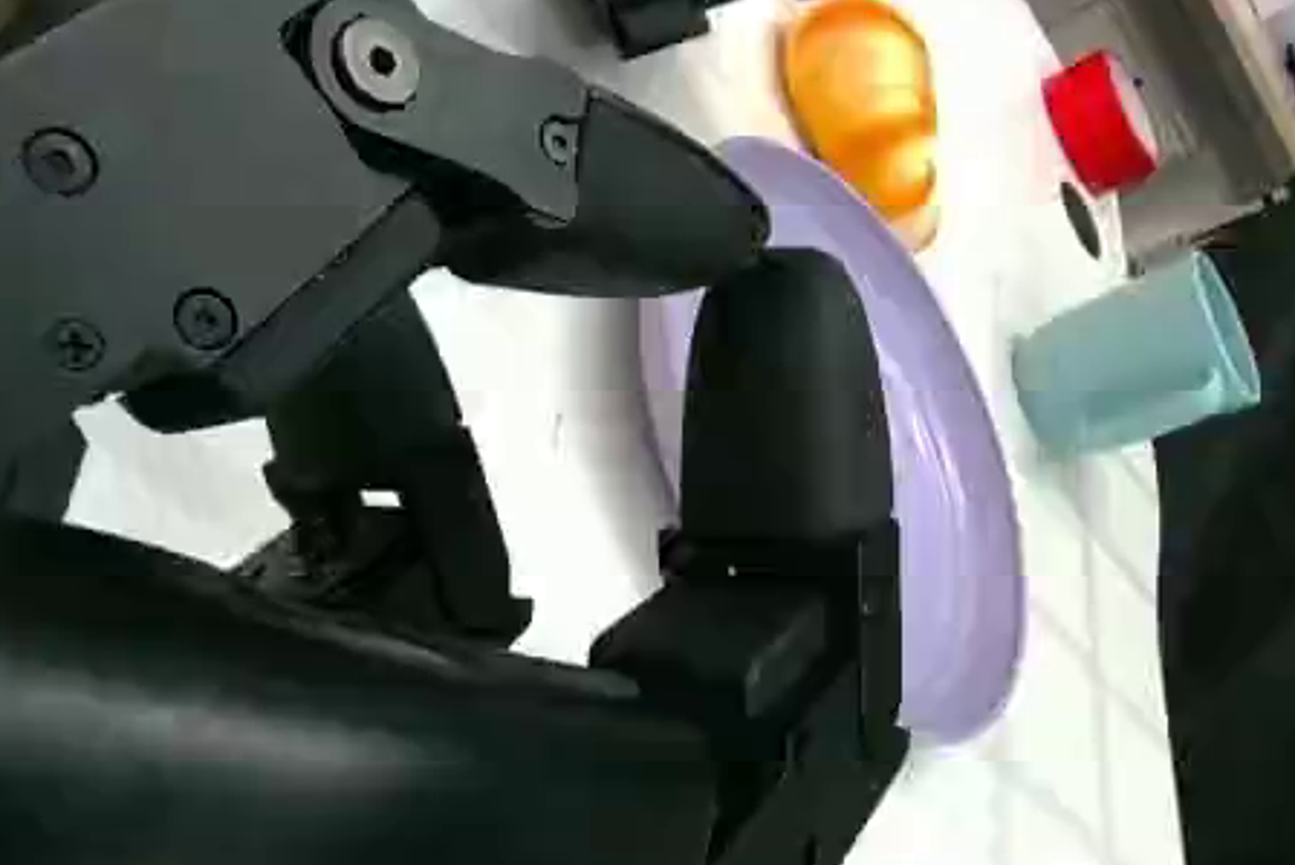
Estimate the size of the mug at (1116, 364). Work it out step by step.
Real size ≈ 10.8 cm
Endpoints: (1018, 397), (1240, 323)
Size in pixels = √((1240 − 1018)² + (397 − 323)²) = 234 px
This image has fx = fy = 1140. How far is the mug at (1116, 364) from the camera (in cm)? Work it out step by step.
Distance = focal length × real size / size in pixels = 1140 × 10.8 / 234 = 52.6 cm
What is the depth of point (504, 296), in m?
0.270
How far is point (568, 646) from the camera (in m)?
0.250
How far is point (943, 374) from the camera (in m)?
0.422
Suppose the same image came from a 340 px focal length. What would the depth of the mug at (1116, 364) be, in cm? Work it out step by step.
Distance = focal length × real size / size in pixels = 340 × 10.8 / 234 = 15.7 cm
